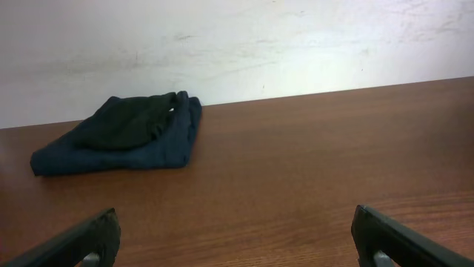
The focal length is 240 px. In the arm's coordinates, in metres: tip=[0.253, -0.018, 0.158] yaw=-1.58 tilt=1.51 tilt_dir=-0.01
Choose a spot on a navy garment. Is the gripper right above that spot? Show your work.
Navy garment: pixel (58, 159)
Where the gripper would land: below the picture
Error right in the picture: about -0.307 m
Error up in the picture: about 0.254 m
Picture right, in the arm's axes = (cos(yaw), sin(yaw)) = (cos(-1.58), sin(-1.58)) = (-0.009, -1.000)
Picture up, in the arm's axes = (-sin(yaw), cos(yaw)) = (1.000, -0.009)
Move = error right * picture right + error up * picture up = -0.307 * (-0.009, -1.000) + 0.254 * (1.000, -0.009) = (0.257, 0.305) m
Target = tip + move = (0.253, -0.018) + (0.257, 0.305) = (0.510, 0.287) m
Length of the move = sqrt(0.257^2 + 0.305^2) = 0.399 m
Lined up (within 0.02 m)? 0.399 >= 0.02, so no
